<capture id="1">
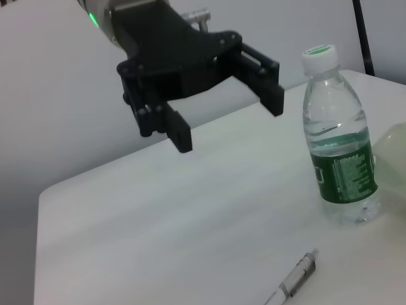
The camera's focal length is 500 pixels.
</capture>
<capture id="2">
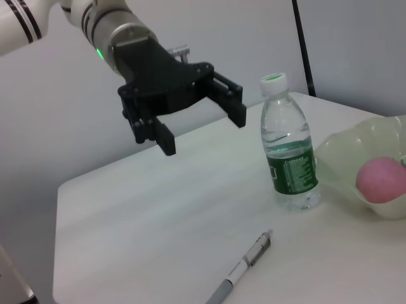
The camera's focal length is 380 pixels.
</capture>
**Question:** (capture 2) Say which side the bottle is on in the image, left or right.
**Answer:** right

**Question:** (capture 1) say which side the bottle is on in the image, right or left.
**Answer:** right

